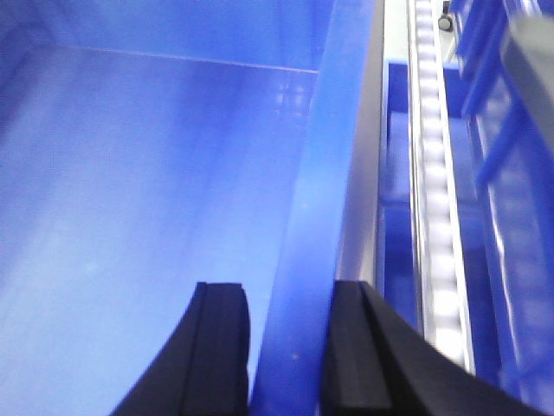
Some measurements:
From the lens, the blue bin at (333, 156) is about 6 inches away.
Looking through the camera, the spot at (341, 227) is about 5 inches away.
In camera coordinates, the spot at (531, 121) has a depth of 12 inches.
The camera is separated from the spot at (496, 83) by 16 inches.
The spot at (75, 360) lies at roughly 9 inches from the camera.
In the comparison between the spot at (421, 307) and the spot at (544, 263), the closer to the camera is the spot at (544, 263).
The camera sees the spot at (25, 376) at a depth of 10 inches.
